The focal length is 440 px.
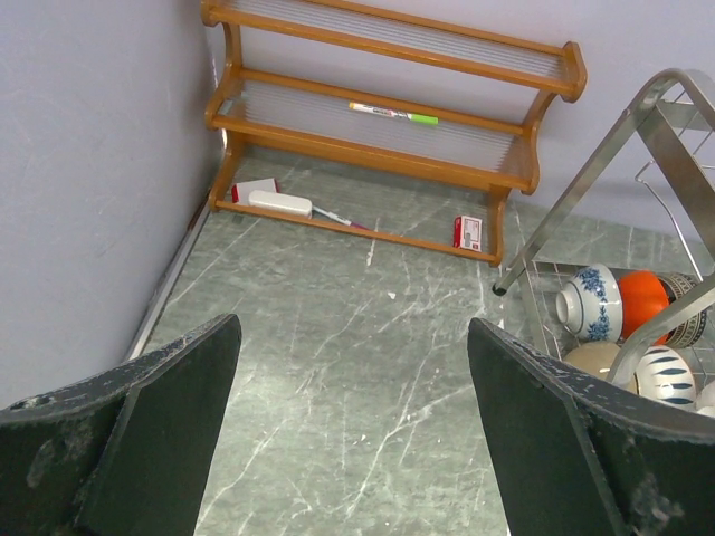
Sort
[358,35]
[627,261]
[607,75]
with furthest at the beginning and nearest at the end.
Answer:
[627,261] → [607,75] → [358,35]

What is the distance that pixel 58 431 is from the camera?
0.062m

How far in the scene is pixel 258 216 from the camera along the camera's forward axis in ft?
2.436

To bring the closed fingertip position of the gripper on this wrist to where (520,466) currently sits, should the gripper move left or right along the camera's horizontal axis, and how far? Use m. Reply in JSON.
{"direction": "right", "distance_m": 0.038}

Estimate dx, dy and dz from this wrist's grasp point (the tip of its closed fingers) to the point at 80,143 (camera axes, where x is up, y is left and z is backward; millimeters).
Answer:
(144, 270, -273)

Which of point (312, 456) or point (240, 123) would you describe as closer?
point (312, 456)

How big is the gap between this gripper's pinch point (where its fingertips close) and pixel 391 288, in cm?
55.2

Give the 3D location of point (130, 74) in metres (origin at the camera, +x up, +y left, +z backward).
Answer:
(0.217, 0.248, -0.476)

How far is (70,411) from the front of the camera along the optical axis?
0.069 m

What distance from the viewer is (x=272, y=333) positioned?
630 mm

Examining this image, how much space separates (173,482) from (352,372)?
522 millimetres

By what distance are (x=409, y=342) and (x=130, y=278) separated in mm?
397

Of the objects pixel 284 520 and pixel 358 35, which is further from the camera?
pixel 358 35

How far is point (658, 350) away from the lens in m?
0.554

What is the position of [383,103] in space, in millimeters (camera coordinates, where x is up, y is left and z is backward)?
(270, -44, -701)

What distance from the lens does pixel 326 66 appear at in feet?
2.255

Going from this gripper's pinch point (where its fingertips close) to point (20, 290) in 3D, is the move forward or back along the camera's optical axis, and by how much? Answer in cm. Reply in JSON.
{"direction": "forward", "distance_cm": 23.5}

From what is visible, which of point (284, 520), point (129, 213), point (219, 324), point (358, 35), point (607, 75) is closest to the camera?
point (219, 324)

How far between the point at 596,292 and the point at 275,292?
0.453m

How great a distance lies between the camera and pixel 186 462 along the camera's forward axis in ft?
0.351

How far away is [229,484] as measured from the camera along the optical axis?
20.32 inches

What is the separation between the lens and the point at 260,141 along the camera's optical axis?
818mm

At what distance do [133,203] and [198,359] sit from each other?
499 mm

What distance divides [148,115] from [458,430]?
22.30 inches

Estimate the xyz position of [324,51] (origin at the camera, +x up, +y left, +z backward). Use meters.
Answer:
(0.338, 0.049, -0.670)

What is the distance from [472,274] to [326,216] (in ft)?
0.870

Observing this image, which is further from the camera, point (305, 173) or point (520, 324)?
point (305, 173)
